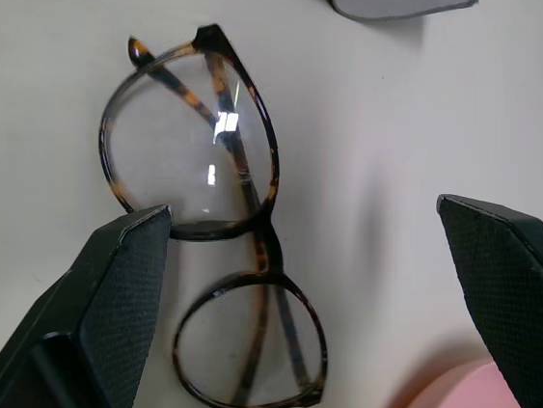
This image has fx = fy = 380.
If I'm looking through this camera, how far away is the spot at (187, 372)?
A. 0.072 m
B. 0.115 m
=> B.
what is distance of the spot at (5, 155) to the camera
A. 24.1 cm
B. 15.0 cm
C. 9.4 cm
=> C.
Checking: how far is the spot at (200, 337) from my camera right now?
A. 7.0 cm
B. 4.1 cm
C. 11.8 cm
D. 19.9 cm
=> C.
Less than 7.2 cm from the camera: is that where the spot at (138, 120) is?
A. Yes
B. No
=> B.
